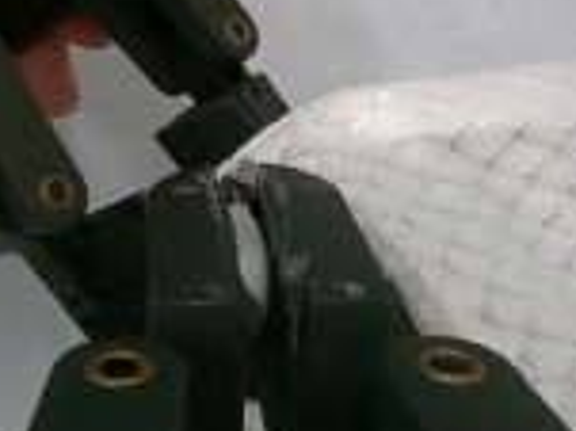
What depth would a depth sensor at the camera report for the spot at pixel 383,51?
20.1 cm
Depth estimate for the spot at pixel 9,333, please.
18.0 cm
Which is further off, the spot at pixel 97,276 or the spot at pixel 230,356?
the spot at pixel 97,276
